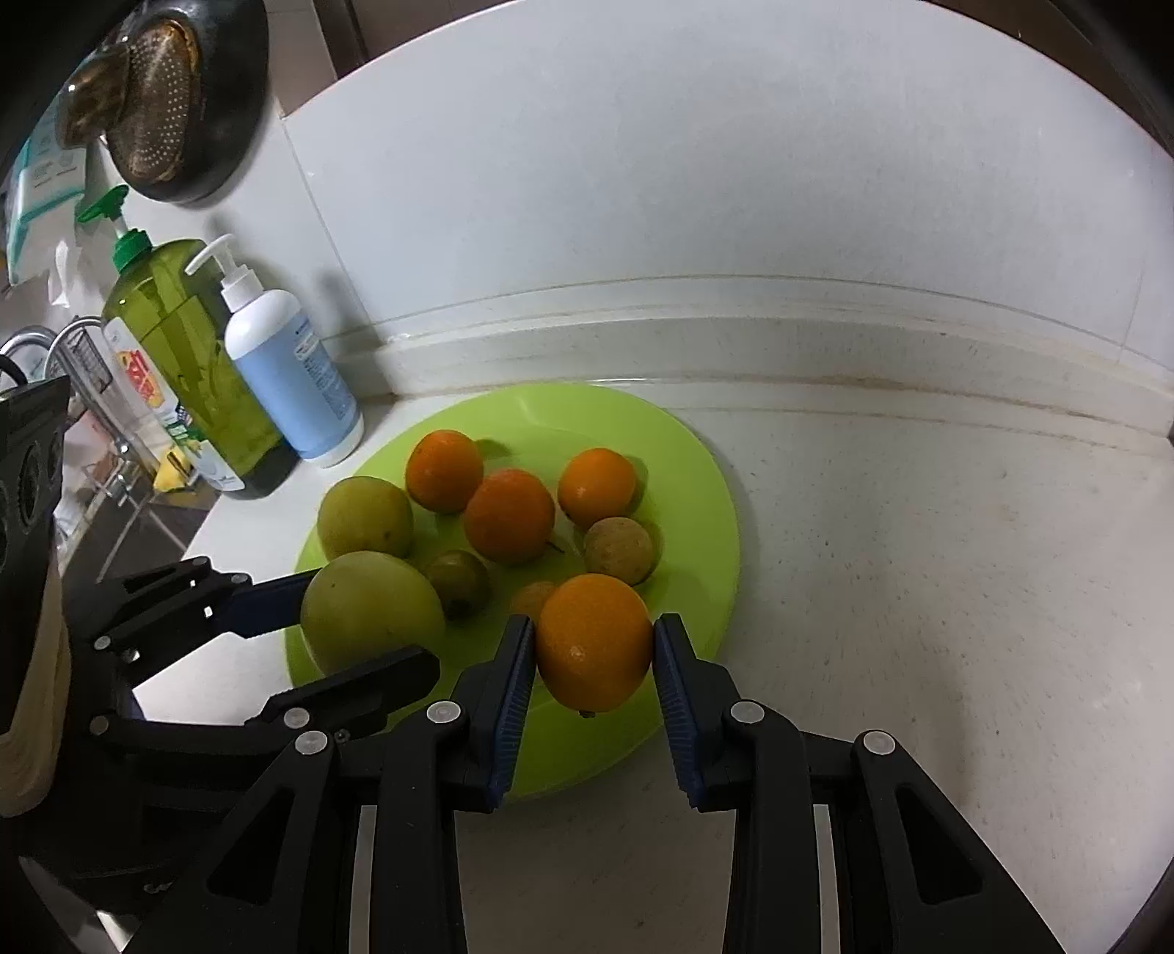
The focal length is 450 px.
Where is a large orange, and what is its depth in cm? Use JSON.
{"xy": [507, 521], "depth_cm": 17.7}
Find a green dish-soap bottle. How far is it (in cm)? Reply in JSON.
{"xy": [226, 432], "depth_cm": 24.8}
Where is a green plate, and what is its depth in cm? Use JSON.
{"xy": [527, 425], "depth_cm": 24.8}
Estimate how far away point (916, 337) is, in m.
0.201
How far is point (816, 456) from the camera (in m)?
0.211
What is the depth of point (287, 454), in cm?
30.1
